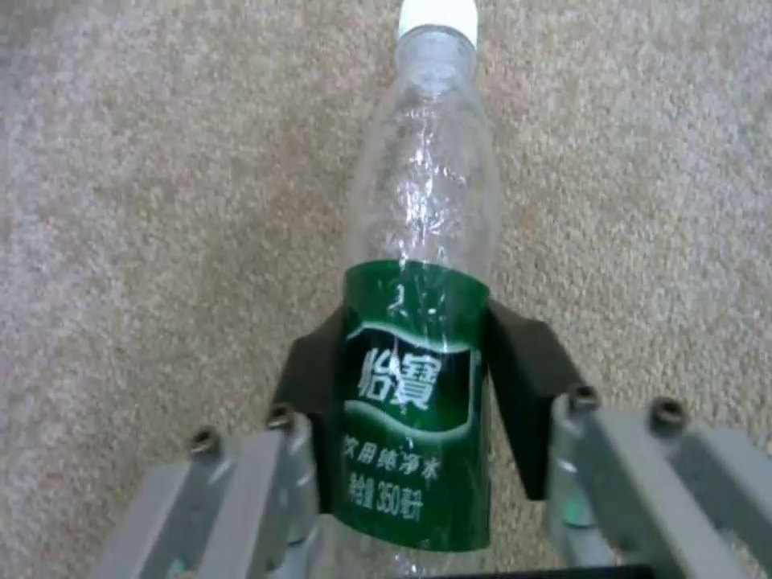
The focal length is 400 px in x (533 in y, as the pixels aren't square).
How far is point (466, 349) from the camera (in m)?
0.11
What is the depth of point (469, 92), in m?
0.14
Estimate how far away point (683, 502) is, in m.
0.06
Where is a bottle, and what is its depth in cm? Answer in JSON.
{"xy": [411, 495], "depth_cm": 10.0}
